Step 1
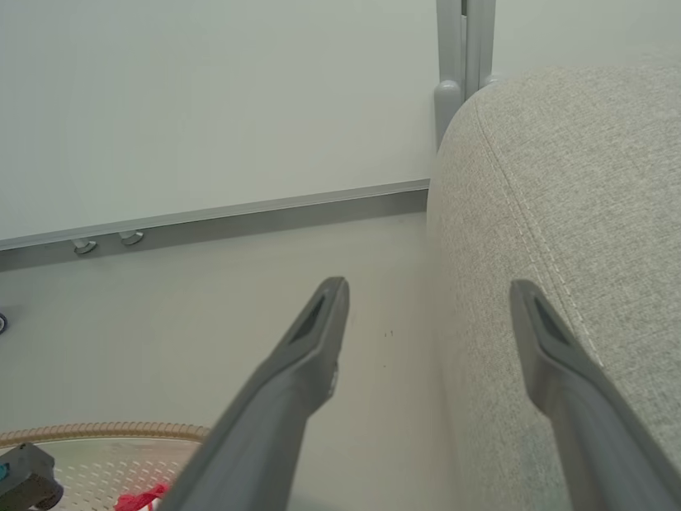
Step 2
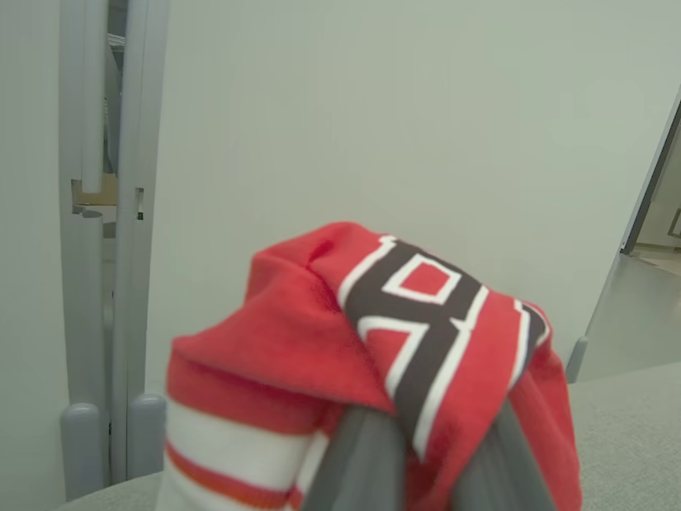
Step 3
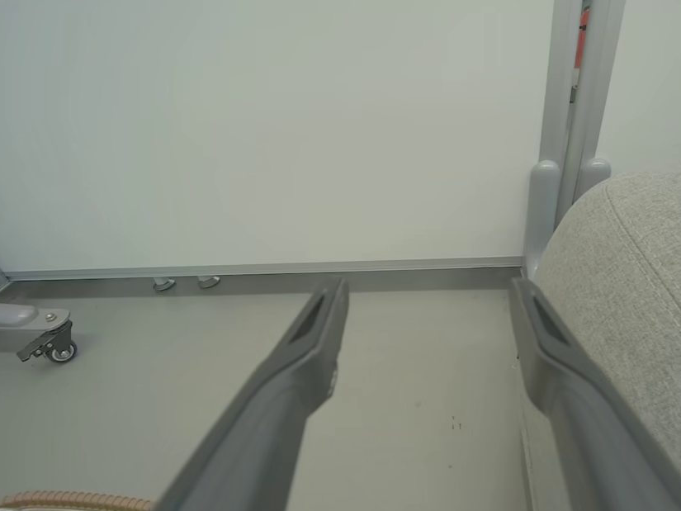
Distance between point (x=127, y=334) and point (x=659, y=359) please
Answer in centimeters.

77.6

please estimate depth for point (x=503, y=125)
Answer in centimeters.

50.4

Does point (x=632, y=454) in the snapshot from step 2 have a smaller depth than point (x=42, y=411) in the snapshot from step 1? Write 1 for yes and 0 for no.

1

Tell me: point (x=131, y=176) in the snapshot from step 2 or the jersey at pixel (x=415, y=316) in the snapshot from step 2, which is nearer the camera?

jersey at pixel (x=415, y=316) in the snapshot from step 2

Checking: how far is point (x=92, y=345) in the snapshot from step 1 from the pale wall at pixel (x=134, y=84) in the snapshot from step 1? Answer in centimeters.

37.7

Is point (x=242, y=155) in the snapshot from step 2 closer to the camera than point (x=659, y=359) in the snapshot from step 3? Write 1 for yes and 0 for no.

0

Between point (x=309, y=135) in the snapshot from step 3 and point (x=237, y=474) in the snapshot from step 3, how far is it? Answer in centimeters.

54.1

